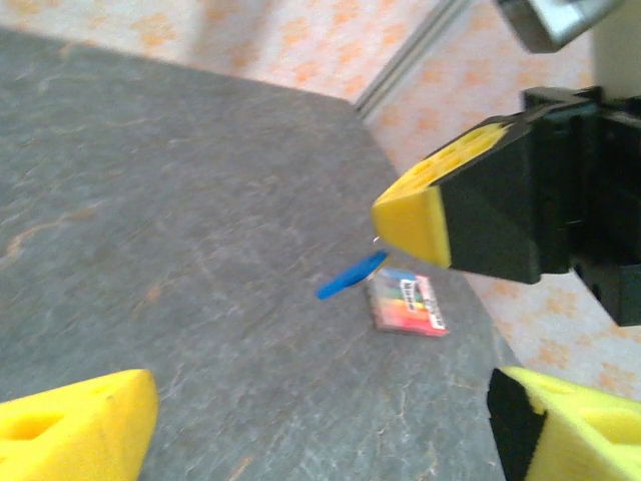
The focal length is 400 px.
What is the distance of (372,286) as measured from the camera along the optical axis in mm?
535

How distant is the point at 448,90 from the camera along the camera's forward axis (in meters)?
0.773

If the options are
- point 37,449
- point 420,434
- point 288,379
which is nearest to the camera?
point 37,449

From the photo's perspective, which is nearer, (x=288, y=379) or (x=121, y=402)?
(x=121, y=402)

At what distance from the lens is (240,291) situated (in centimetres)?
42.2

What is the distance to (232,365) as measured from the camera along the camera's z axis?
0.371 metres

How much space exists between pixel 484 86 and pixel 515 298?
0.397m

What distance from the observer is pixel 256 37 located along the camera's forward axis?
61.3 centimetres

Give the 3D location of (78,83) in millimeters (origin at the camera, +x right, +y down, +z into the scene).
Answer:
(-271, -180, 446)

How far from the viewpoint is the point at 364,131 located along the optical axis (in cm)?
82.0

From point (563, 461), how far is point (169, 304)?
35.1cm

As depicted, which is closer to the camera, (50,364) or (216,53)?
(50,364)

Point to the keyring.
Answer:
(351, 276)

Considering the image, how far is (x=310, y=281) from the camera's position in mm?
492

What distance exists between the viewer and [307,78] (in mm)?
747

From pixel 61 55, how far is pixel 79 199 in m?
0.209

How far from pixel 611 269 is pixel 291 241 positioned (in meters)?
0.405

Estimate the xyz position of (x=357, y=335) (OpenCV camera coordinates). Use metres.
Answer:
(0.051, 0.116, 0.487)
